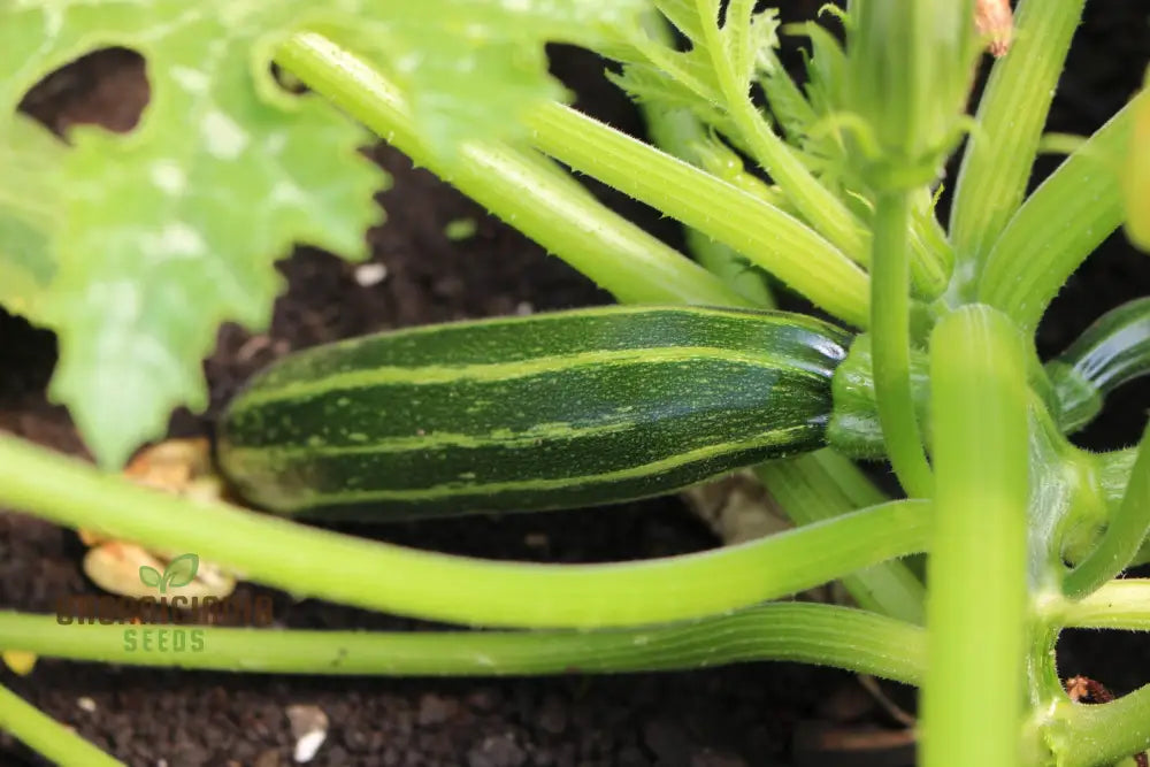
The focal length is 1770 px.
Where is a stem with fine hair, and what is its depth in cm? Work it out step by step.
Pixel: (896, 343)
Edge pixels: (884, 193), (910, 495)
Size in pixels = √((910 − 884)² + (495 − 193)²) = 303 px
Real size ≈ 6.8 cm
Depth = focal length × real size ÷ size in pixels = 1770 × 6.8 ÷ 303 = 39.7 cm
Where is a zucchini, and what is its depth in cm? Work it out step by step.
Pixel: (530, 412)
Edge pixels: (217, 449), (834, 370)
Size in pixels = √((834 − 217)² + (449 − 370)²) = 622 px
Real size ≈ 17.8 cm
Depth = focal length × real size ÷ size in pixels = 1770 × 17.8 ÷ 622 = 50.7 cm
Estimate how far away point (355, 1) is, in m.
0.39
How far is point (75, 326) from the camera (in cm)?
35.6
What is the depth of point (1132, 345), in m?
0.50
